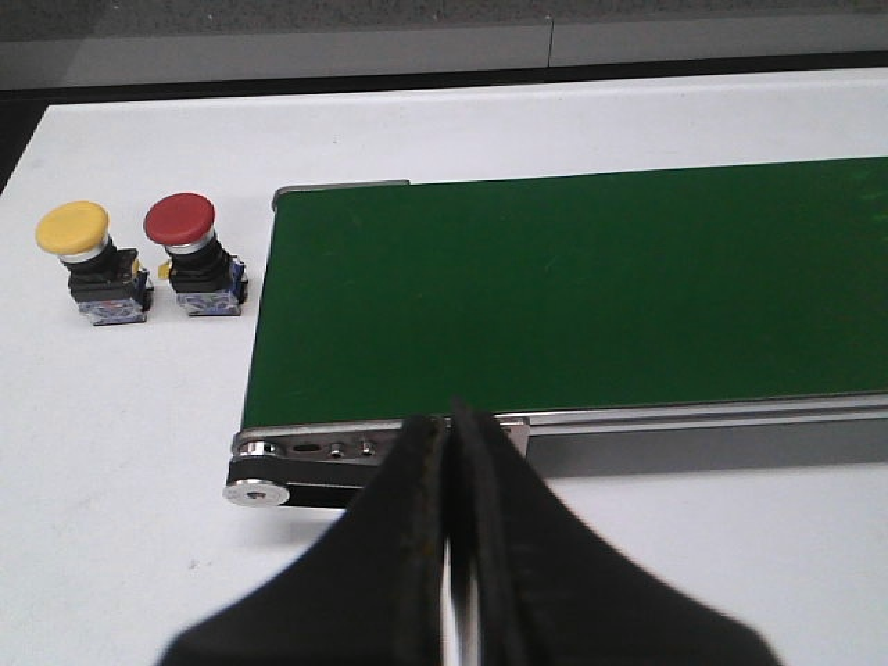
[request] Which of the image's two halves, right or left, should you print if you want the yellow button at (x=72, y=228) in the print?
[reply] left
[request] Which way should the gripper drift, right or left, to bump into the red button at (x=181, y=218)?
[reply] left
